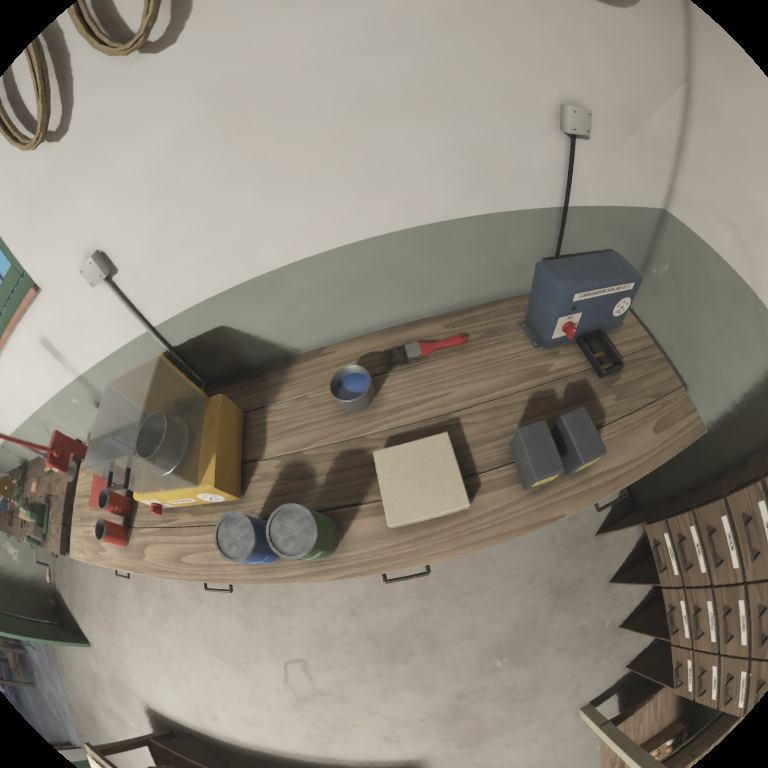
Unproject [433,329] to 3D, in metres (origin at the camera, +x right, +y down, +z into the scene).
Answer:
(0.137, -0.150, 0.800)

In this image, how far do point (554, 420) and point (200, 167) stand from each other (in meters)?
0.91

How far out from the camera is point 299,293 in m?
0.68

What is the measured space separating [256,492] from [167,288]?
0.55 meters

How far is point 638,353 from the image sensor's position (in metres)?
0.62

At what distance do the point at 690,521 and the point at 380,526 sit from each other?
899 mm

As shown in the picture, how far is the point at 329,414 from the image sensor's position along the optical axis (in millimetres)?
717

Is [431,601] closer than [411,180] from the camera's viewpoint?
No

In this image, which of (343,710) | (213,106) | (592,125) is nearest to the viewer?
(213,106)

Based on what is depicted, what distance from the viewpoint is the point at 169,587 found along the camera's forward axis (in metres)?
1.25

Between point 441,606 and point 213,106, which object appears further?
point 441,606

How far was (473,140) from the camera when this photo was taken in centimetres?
43.4

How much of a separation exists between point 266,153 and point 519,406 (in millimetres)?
744

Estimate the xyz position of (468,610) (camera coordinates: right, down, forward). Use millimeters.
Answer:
(381, 1022, 1025)

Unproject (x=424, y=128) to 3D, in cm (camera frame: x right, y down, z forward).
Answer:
(7.6, -48.2, 40.9)

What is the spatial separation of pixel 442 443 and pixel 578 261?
553mm

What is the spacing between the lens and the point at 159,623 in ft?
3.58

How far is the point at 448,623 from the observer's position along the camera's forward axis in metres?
1.01

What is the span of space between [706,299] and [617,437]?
631mm

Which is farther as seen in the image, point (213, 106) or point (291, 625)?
point (291, 625)

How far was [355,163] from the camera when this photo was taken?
0.45 metres

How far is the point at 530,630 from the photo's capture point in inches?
35.26

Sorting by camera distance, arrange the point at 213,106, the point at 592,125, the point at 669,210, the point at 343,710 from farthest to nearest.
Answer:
the point at 343,710
the point at 669,210
the point at 592,125
the point at 213,106
